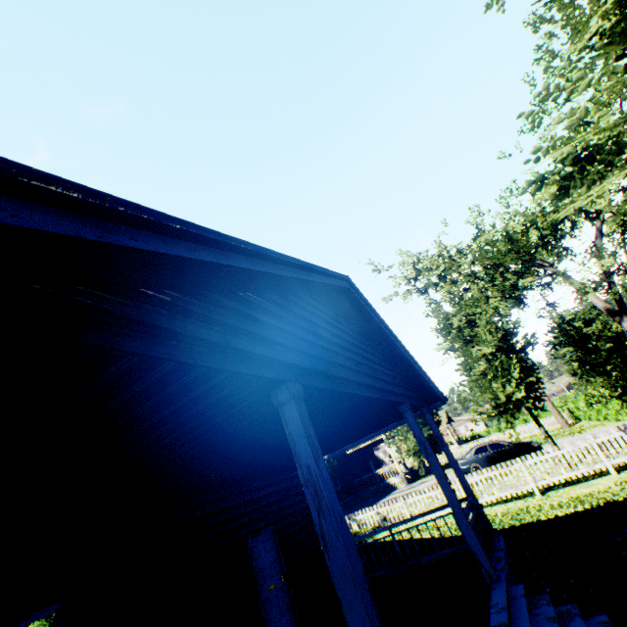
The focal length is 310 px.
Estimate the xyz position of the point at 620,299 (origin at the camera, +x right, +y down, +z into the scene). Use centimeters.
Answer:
(796, -37, 812)

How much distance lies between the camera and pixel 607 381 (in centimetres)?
1374

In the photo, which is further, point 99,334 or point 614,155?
point 614,155

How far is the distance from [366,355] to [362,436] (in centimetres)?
463

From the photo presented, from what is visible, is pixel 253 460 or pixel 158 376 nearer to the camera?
pixel 158 376

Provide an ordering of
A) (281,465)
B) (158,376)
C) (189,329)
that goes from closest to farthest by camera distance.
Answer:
(158,376) → (189,329) → (281,465)

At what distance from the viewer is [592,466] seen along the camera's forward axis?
12.1 meters

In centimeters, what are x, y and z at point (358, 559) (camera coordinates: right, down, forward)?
(36, 197, 250)

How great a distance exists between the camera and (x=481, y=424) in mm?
62562

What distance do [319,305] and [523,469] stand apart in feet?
43.0

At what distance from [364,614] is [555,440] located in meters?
29.0

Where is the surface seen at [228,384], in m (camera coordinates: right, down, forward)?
(-0.70, 0.59, 2.60)

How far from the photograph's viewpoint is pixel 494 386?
1495cm

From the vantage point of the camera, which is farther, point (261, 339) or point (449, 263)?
point (449, 263)

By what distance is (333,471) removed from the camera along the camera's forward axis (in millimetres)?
18797

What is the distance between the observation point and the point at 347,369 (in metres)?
4.92

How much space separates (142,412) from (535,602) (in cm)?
697

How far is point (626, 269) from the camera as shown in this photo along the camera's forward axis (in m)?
7.76

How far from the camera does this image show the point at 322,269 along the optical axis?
4.39 metres

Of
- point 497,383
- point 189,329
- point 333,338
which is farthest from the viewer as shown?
point 497,383

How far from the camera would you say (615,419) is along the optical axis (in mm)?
22562

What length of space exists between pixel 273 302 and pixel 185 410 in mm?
1657

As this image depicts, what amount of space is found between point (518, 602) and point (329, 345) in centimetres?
507
